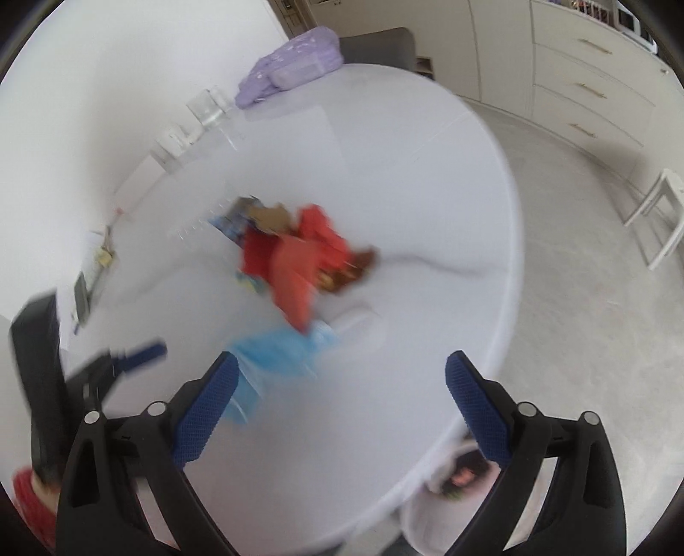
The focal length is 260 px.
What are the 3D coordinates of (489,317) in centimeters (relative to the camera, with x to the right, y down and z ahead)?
(12.7, 3.0, 20.4)

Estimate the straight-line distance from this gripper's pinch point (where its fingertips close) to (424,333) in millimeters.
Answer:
113

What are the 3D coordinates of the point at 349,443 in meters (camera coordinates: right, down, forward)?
(0.007, 0.135, 0.196)

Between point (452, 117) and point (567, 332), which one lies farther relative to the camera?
point (567, 332)

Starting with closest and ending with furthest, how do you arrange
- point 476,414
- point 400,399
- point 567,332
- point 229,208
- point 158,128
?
point 476,414 < point 400,399 < point 229,208 < point 158,128 < point 567,332

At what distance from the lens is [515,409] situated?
0.07 m

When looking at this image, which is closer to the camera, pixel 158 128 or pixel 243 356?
pixel 243 356

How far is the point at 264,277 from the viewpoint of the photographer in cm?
23.9

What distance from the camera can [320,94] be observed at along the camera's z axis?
510mm

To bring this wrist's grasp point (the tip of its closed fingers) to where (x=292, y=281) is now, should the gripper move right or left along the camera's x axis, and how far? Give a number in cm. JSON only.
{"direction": "left", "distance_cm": 4.1}

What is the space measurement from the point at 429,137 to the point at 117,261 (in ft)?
2.47

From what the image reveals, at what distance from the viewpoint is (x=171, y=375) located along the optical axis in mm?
287

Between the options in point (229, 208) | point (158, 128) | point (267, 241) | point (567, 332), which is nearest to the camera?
point (267, 241)

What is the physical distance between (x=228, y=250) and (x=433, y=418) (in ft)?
1.05

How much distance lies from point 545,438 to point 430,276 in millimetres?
195

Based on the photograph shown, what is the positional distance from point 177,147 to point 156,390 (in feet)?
2.43

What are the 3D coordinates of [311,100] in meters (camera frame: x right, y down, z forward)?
(-0.068, -0.413, 0.504)

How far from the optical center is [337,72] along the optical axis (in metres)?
0.56

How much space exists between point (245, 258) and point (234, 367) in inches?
6.40

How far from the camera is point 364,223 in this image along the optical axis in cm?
29.0

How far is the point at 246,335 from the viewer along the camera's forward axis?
27.5cm

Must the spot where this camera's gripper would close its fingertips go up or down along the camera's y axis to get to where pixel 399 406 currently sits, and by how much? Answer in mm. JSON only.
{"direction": "down", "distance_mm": 65}

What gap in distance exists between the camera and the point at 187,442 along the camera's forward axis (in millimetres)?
66

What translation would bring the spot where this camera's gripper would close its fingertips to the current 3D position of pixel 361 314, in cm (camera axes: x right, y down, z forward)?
(1.7, -0.8, 11.5)

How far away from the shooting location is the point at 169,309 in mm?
341

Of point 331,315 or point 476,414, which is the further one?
point 331,315

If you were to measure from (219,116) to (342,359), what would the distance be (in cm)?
85.6
